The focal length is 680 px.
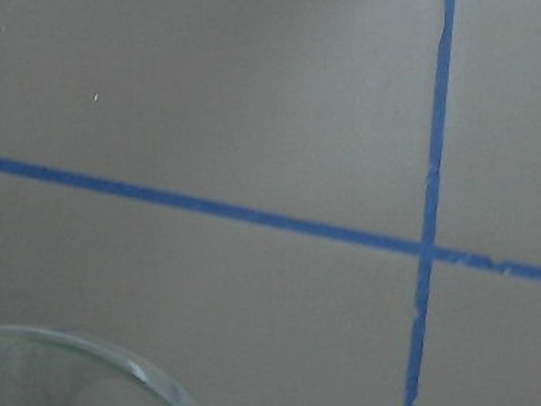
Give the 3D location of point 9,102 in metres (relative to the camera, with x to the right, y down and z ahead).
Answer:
(-0.178, -0.069, 0.450)

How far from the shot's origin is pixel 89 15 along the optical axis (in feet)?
1.557

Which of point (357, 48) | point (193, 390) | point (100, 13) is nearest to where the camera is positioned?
point (193, 390)

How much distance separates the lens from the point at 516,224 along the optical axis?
512 mm

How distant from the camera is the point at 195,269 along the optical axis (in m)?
0.456

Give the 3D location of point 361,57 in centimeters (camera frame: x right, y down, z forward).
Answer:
(6.7, -10.8, 51.3)

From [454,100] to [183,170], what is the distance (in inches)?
8.30

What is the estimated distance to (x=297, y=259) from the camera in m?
0.473

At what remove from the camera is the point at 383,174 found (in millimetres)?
498

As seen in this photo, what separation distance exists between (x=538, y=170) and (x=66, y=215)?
345mm

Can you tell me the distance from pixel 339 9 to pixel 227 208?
17.6cm

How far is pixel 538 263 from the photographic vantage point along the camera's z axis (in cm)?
51.0

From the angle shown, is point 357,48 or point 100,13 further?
point 357,48

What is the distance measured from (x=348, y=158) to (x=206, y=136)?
103 millimetres

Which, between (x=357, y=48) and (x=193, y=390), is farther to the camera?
(x=357, y=48)

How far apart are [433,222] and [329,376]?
0.436ft

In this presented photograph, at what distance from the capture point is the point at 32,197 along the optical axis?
44.2 centimetres

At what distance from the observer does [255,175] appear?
18.82 inches

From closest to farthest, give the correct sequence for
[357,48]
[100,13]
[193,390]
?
[193,390] < [100,13] < [357,48]

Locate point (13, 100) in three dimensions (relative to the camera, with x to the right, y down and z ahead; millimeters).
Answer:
(-176, -71, 451)

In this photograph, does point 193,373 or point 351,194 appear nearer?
point 193,373

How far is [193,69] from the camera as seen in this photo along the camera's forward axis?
0.484 meters

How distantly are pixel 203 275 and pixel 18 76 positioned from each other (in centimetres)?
18.8
